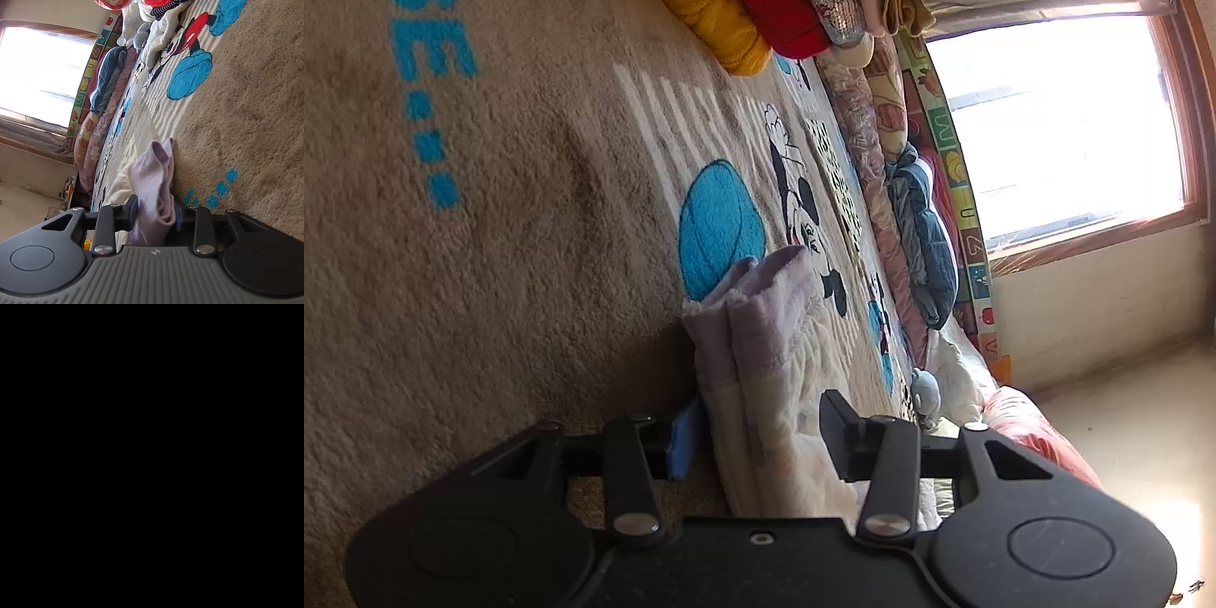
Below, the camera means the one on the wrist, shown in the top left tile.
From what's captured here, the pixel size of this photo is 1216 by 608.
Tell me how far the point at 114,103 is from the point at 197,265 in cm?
131.7

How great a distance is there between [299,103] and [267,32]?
0.07 metres

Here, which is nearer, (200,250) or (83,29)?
(200,250)

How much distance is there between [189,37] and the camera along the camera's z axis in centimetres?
25.7

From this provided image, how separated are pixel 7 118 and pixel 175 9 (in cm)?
212.2

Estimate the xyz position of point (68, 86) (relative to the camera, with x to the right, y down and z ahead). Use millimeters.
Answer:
(-934, -742, 1713)

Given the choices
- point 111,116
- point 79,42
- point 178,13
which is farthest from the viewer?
point 79,42

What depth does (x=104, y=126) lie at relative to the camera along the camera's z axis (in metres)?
1.35

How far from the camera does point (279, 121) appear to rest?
7.8 cm

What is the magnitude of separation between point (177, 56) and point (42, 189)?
8.720 ft

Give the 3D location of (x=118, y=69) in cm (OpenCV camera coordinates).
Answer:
(-25.4, -63.0, 120.7)

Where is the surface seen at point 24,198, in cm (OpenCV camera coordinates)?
(-192.3, 68.5, 204.1)

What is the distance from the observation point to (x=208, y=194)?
0.12 m

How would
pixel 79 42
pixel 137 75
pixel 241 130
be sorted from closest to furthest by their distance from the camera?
pixel 241 130, pixel 137 75, pixel 79 42

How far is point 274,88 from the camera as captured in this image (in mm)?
82

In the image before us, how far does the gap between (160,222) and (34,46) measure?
222.3cm

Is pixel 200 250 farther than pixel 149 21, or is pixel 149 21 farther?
pixel 149 21

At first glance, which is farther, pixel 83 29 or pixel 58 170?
pixel 58 170

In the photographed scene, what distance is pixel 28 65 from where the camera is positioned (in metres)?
1.44

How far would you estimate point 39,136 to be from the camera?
1.69 m

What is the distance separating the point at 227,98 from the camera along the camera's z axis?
0.13 metres

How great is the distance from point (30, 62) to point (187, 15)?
6.559 ft

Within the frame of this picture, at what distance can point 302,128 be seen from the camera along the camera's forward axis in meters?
0.06
